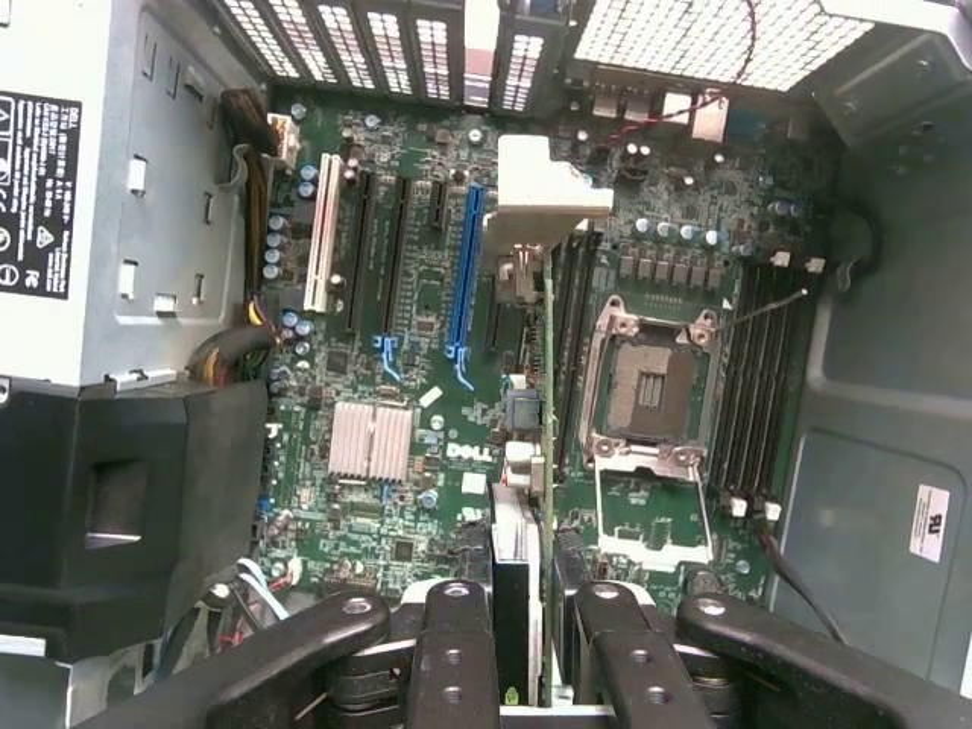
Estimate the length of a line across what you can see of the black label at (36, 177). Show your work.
True span ≈ 6.3 cm
Endpoints: (29, 293), (41, 98)
Apparent span = √((41 - 29)² + (293 - 98)²) = 195 px
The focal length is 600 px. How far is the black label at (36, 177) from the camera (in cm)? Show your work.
Depth = focal length · true span / apparent span = 600 · 6.3 / 195 = 19.4 cm
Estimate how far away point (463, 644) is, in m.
0.091
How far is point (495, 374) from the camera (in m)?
0.347
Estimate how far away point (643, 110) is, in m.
0.325
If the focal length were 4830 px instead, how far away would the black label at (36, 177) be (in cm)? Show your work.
Depth = focal length · true span / apparent span = 4830 · 6.3 / 195 = 156.0 cm
